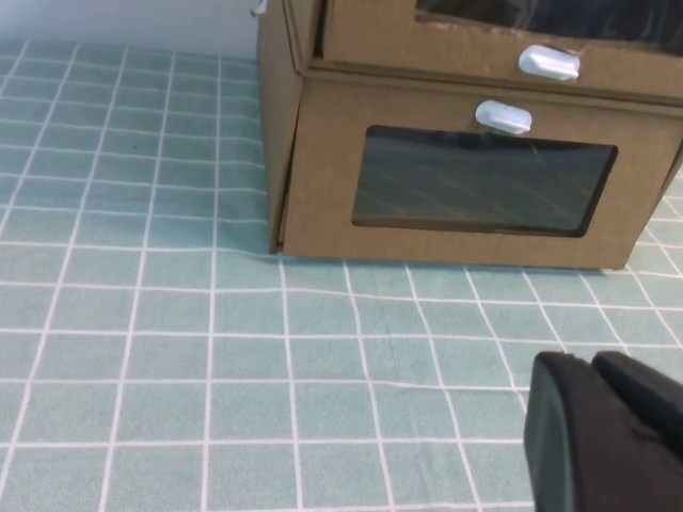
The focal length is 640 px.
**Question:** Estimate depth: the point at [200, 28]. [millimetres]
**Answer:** 687mm

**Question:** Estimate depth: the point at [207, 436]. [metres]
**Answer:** 0.345m

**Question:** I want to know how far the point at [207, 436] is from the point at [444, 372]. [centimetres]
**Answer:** 15.3cm

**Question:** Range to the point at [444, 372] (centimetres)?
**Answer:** 41.0cm

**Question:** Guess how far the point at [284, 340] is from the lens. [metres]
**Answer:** 0.406m

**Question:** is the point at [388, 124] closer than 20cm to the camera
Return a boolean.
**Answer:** False

